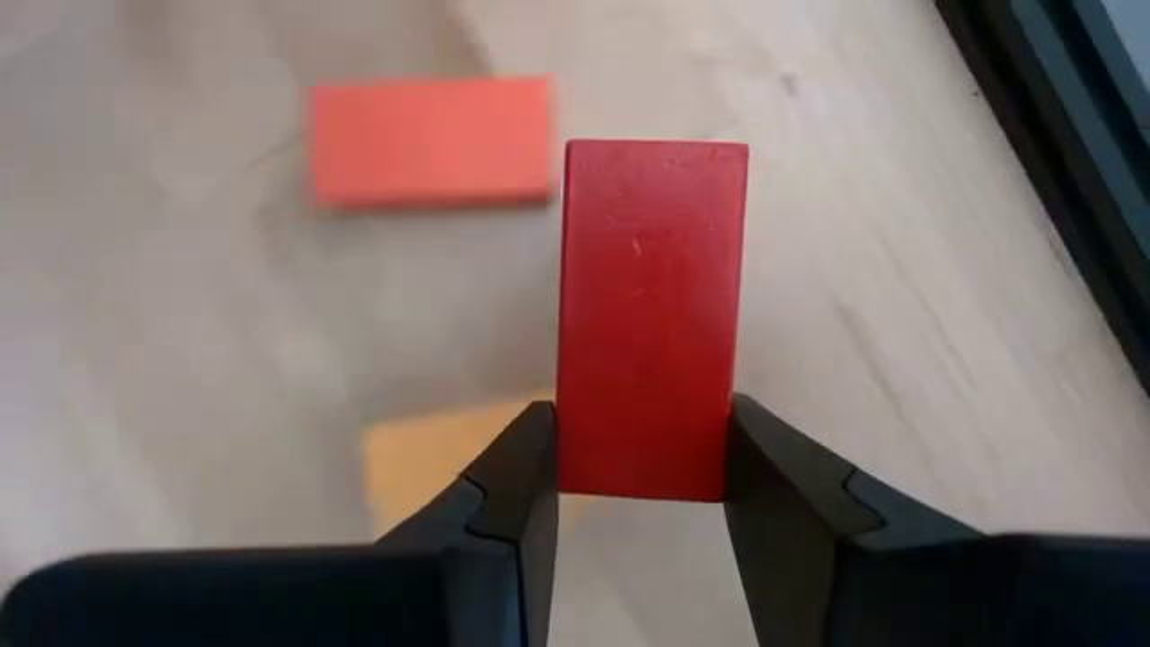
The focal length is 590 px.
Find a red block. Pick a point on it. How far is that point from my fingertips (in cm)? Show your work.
Where the fingertips would meet: at (633, 425), depth: about 10.9 cm
Red block: at (656, 191), depth: about 9.8 cm
Ahead = object depth - fingertip depth = 9.8 - 10.9 = -1.1 cm
Right of the fingertips: about 0.3 cm
Down from the fingertips: about -4.1 cm
Distance = sqrt(ahead^2 + right^2 + down^2) = sqrt((-1.1)^2 + 0.3^2 + (-4.1)^2) = 4.3 cm
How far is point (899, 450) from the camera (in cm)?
15.9
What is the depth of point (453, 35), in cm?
15.2
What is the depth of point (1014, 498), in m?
0.160
